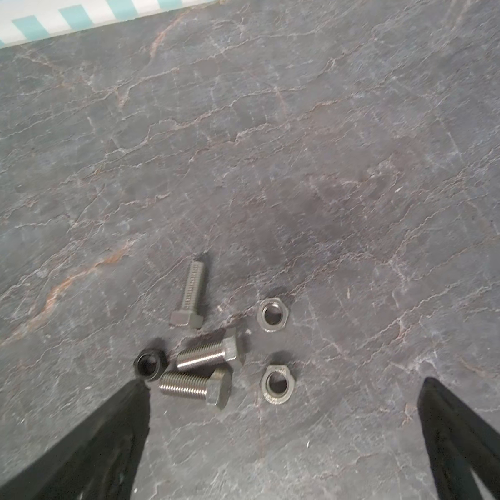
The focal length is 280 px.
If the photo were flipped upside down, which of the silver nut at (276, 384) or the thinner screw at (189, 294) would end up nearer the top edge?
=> The silver nut
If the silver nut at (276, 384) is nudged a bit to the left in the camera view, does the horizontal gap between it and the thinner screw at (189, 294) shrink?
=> Yes
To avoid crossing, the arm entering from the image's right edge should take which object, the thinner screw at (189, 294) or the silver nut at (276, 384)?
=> The silver nut
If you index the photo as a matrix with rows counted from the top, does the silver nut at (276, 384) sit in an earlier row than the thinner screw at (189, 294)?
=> No
